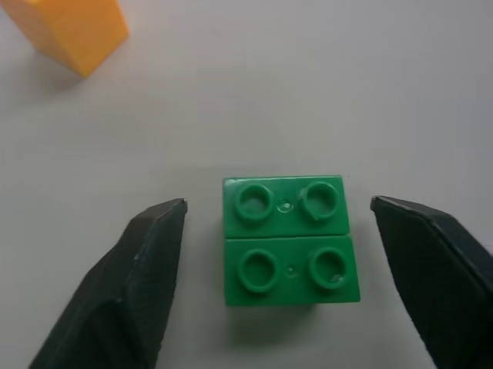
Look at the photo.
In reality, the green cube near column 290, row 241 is 4 cm wide.
